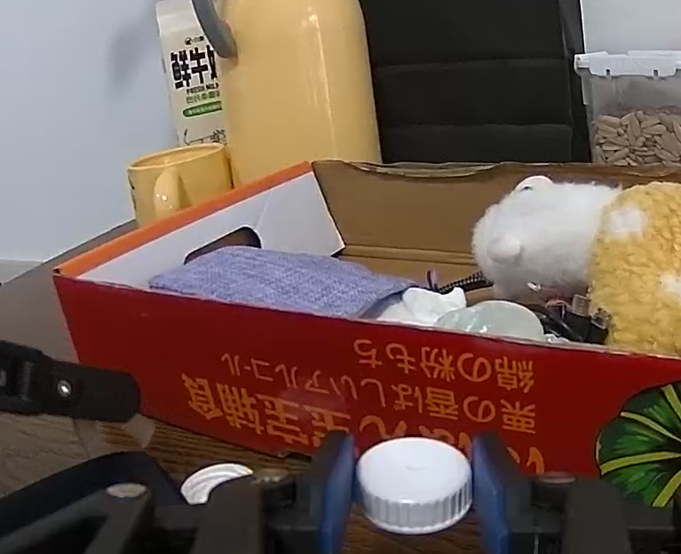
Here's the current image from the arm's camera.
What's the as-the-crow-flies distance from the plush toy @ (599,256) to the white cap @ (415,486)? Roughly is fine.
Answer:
The vector from the plush toy @ (599,256) to the white cap @ (415,486) has a length of 17 cm.
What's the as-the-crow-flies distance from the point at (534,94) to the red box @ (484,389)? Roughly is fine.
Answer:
The vector from the point at (534,94) to the red box @ (484,389) has a length of 46 cm.
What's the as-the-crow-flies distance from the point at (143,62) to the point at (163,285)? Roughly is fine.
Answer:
The vector from the point at (143,62) to the point at (163,285) has a length of 74 cm.
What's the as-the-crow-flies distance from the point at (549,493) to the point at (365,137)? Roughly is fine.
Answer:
The vector from the point at (549,493) to the point at (365,137) has a length of 51 cm.
